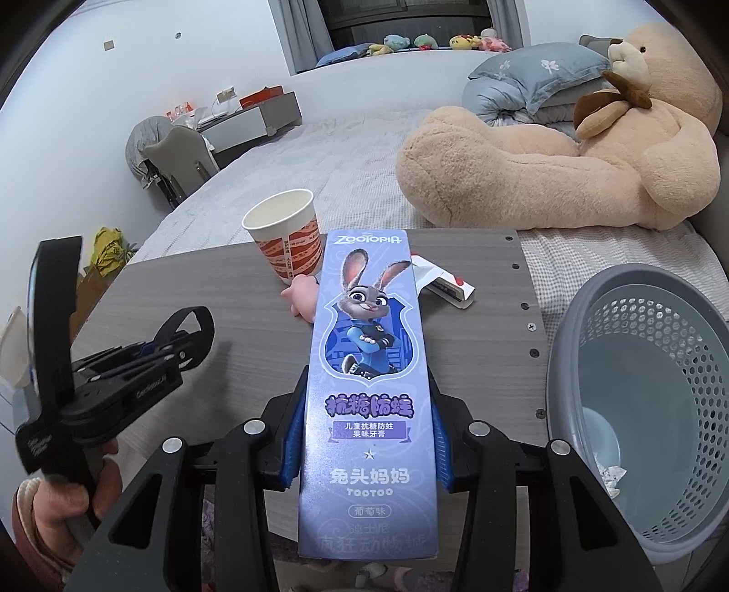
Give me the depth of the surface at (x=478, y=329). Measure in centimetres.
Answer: 20.6 cm
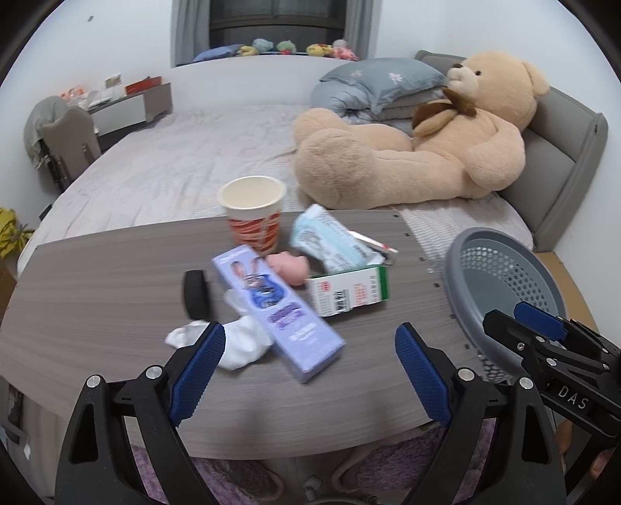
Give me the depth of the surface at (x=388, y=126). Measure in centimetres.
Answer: 74.9 cm
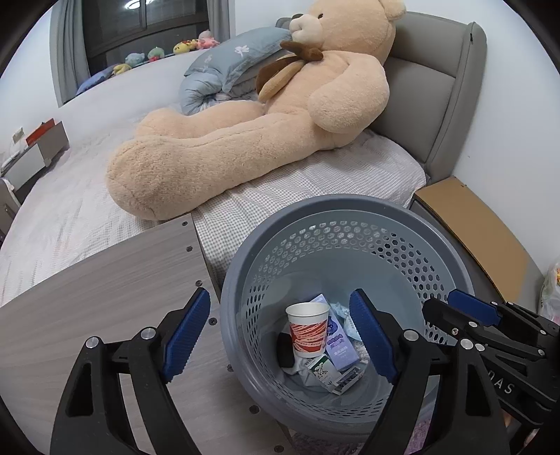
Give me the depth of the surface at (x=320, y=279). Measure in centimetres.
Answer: 36.1 cm
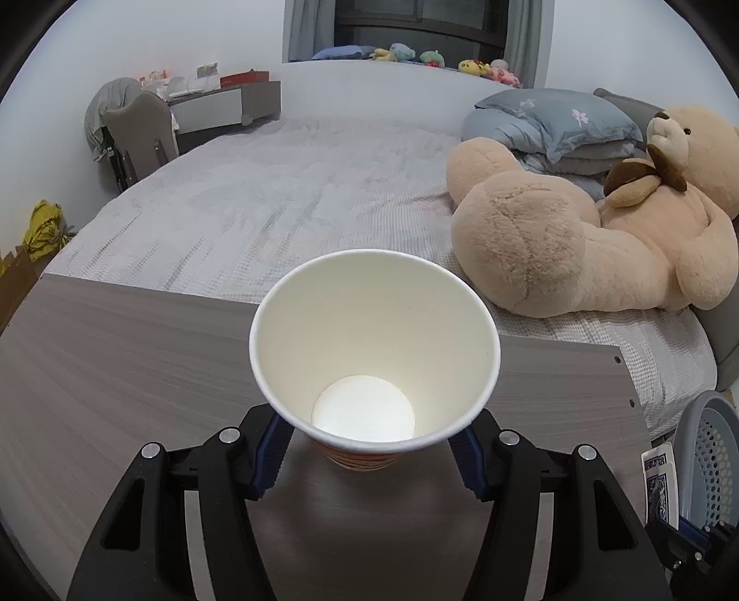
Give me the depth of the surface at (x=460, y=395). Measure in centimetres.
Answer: 8.6 cm
